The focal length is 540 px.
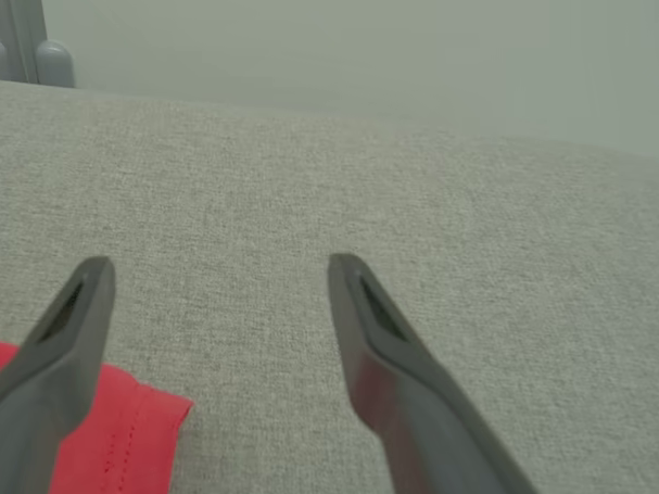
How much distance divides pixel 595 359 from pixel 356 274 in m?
0.171

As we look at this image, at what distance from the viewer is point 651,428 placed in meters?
0.224

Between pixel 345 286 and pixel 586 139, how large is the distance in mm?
682

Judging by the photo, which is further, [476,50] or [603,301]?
[476,50]

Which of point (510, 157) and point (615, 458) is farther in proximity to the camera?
point (510, 157)

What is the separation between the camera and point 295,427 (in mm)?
181

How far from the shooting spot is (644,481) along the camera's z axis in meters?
0.208

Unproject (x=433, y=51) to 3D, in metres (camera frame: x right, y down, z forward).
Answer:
(0.107, -0.207, 0.600)

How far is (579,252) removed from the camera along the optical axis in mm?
285

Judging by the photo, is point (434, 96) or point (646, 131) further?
point (646, 131)

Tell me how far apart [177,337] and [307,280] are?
0.199 feet

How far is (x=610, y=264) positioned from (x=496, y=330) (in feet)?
0.279

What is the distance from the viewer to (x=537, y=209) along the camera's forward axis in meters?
0.303

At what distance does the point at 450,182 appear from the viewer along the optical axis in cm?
30.3

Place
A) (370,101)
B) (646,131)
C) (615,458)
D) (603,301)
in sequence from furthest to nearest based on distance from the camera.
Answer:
(646,131) → (370,101) → (603,301) → (615,458)

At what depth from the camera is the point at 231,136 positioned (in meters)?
0.292

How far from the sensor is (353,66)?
60.2 cm

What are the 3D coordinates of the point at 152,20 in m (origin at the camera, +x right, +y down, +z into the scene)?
(-0.182, -0.239, 0.532)

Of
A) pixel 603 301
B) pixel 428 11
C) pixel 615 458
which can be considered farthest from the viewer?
pixel 428 11

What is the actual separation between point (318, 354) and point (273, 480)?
0.049 m

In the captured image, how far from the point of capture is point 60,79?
22.11 inches

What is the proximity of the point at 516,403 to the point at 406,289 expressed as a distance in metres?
0.056

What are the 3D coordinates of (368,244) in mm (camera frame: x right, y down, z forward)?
(16, -1, 249)
